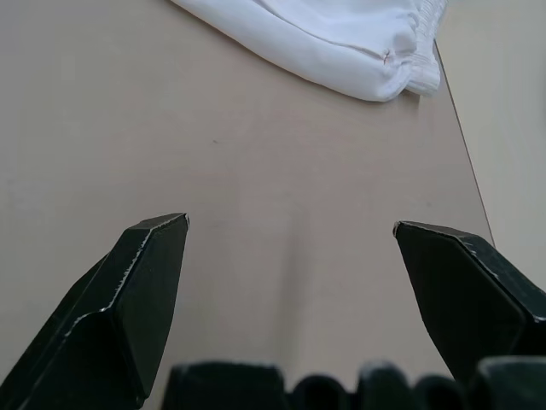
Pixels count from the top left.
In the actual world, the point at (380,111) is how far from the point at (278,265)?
Roughly 5.6 inches in a straight line.

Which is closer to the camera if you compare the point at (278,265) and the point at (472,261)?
That's the point at (472,261).

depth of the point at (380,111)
It's about 9.7 inches away.

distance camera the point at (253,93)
7.7 inches from the camera.

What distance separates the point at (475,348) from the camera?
2.6 inches or so.

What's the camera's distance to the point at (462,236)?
Maybe 2.8 inches.

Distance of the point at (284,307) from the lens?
6.8 inches, roughly.

